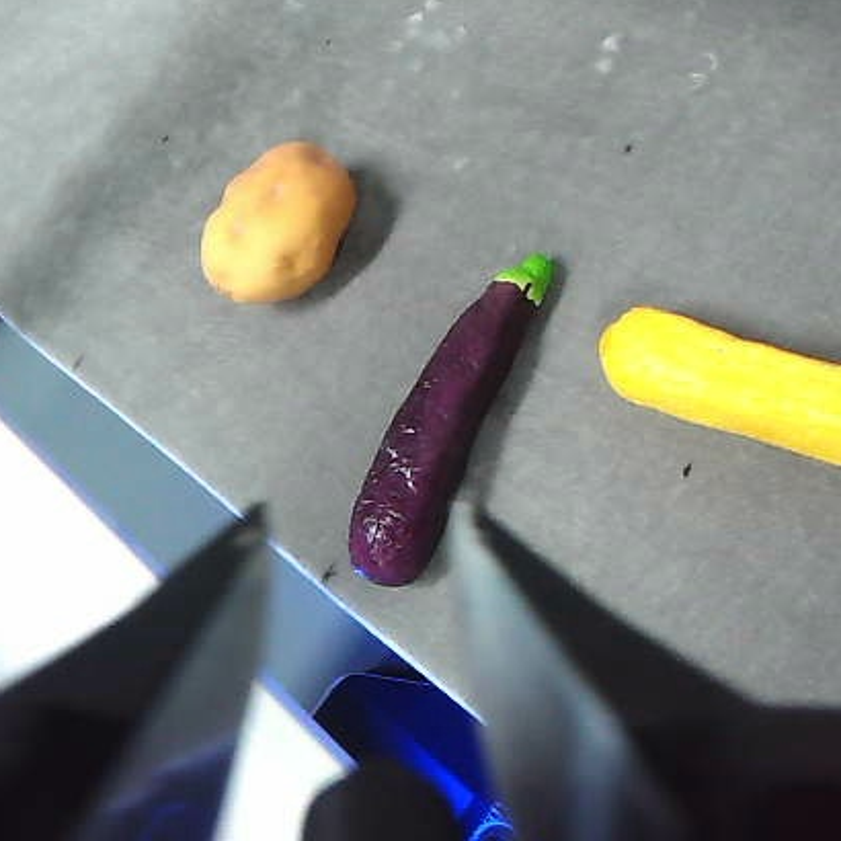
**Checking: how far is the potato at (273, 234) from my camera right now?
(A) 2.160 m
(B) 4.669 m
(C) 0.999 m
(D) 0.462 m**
D

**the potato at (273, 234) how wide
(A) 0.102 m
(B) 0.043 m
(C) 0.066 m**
C

